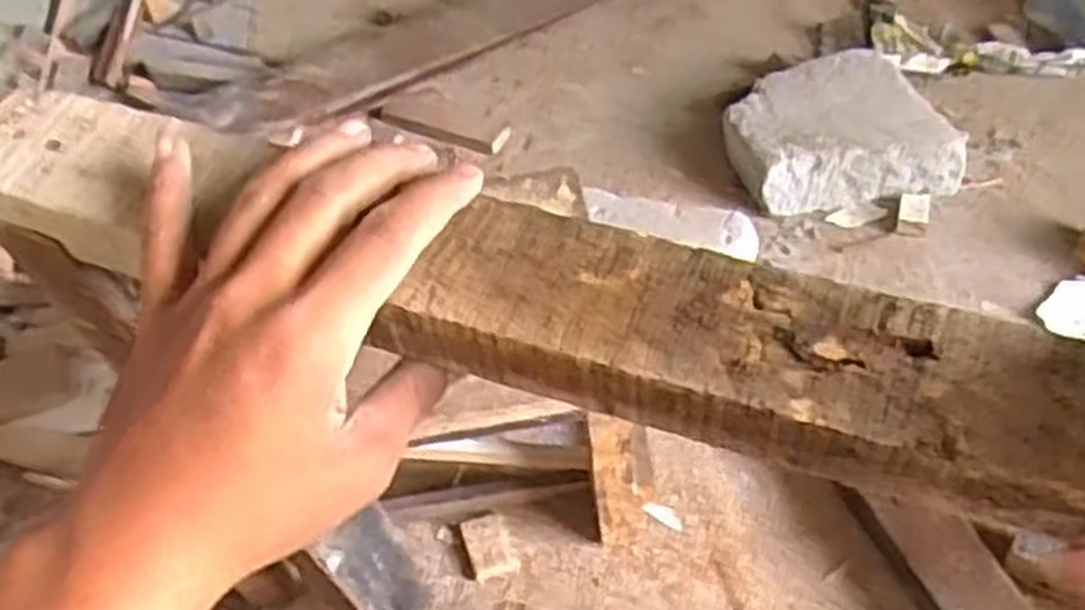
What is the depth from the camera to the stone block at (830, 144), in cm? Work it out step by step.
Edge pixels: (732, 168), (966, 134)
True size across the view ≈ 25.2 cm
Size in the image = √((966 - 732)² + (168 - 134)²) = 236 px
Focal length ≈ 1010 px
Depth = focal length · true size / size in the image = 1010 · 25.2 / 236 = 107.8 cm
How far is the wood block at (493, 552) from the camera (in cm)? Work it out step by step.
Edge pixels: (481, 516), (501, 577)
True size across the view ≈ 5.3 cm
Size in the image = √((501 - 481)² + (577 - 516)²) = 64 px
Depth = focal length · true size / size in the image = 1010 · 5.3 / 64 = 83.6 cm
